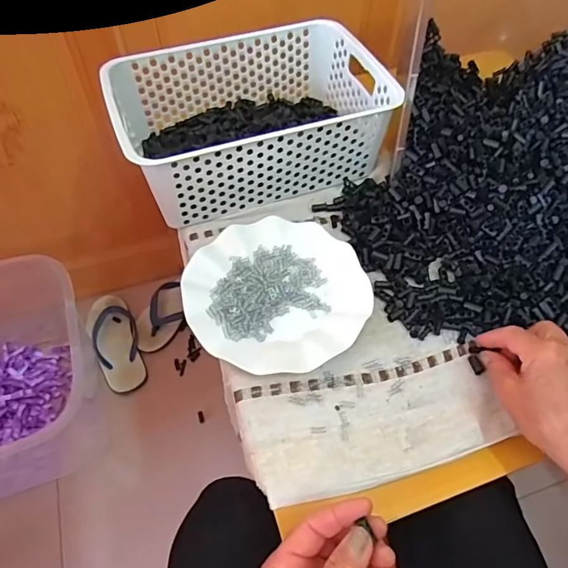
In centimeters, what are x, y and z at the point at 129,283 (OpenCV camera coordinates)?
(-34.1, -0.2, 103.4)

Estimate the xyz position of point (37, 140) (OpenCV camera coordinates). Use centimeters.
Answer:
(-38.5, -22.4, 73.0)

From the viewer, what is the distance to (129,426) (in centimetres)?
91.9

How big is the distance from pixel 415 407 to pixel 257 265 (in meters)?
0.215

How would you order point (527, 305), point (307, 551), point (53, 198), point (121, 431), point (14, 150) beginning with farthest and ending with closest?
point (121, 431) > point (53, 198) > point (14, 150) > point (527, 305) > point (307, 551)

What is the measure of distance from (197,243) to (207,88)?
0.222 metres

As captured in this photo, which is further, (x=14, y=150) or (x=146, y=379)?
(x=146, y=379)

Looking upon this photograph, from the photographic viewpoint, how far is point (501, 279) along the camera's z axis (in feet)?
1.567

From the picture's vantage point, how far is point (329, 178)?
0.566 m

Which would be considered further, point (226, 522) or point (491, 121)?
point (491, 121)

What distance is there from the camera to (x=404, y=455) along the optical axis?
40.4 centimetres

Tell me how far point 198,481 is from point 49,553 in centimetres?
26.9

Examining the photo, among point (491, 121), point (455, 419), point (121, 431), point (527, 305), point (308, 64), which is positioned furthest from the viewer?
point (121, 431)

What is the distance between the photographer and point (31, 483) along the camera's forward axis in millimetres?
860

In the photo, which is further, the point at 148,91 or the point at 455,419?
the point at 148,91

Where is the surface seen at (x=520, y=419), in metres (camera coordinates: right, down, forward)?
(0.189, 0.108, 0.373)

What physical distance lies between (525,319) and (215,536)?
36.5cm

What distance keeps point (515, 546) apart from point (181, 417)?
686mm

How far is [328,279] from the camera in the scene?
1.633 feet

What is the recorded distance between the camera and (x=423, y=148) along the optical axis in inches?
20.40

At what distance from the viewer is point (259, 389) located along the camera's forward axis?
1.424ft

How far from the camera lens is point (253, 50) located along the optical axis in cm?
60.2

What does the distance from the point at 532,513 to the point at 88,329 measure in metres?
0.851
